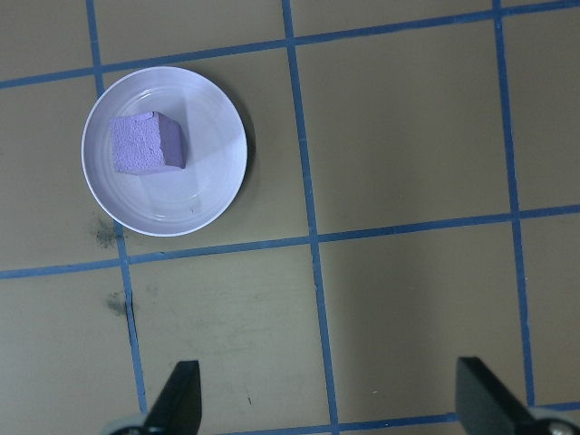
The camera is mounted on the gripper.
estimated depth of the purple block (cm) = 45.1
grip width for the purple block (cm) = 7.5
